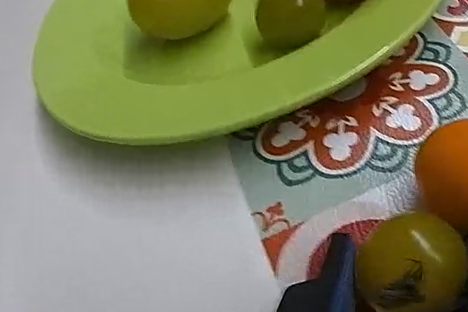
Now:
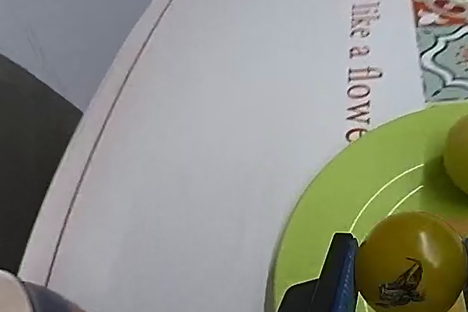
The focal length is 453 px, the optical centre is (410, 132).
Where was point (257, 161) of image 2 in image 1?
[38, 9]
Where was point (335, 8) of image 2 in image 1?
out of view
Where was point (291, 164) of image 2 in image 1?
out of view
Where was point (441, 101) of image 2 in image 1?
out of view
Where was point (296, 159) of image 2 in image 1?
out of view
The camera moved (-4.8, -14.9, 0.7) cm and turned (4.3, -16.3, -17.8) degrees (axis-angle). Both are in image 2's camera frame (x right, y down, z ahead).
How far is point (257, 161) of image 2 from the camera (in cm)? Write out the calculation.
In image 1: (38, 9)
Lens distortion: too large to triangulate
Estimated depth ~ 28.8 cm
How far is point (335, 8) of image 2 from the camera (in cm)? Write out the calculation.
In image 1: out of view, so can't triangulate
Estimated depth ~ 40.6 cm
